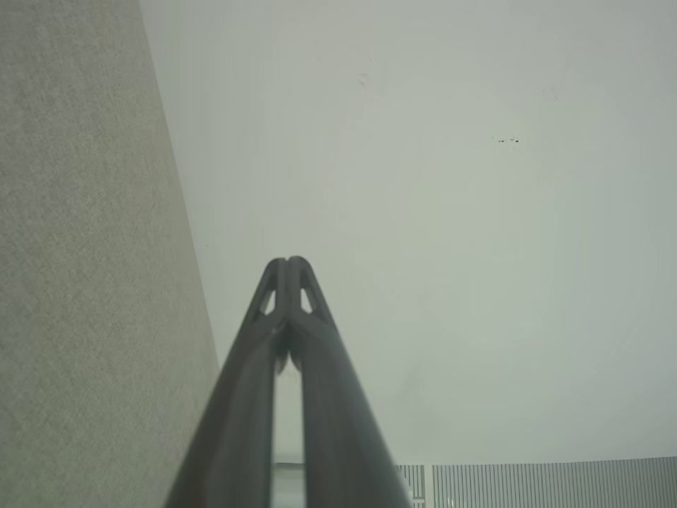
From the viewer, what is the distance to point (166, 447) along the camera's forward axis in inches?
12.22

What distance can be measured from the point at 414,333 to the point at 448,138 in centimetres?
46.0

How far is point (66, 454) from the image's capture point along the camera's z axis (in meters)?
0.179

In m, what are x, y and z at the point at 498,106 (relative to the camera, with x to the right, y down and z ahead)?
(0.253, -0.235, 0.563)

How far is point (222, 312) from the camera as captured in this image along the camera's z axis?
754 millimetres

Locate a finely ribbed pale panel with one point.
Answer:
(560,484)

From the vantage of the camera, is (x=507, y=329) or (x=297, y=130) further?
(x=507, y=329)

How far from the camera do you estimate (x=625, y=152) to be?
0.614 metres

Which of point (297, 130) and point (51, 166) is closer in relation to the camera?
point (51, 166)

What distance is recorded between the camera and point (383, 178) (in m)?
0.616

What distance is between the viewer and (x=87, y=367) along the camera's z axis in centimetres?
19.6

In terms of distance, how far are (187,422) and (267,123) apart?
0.436m

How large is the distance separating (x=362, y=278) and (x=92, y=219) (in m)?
0.582

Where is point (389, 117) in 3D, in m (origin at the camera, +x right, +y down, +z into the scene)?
(0.081, -0.221, 0.560)

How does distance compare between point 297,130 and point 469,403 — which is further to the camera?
point 469,403

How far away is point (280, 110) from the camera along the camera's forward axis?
531mm

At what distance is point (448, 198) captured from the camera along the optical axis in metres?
0.649

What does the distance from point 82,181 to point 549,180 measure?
2.286 feet
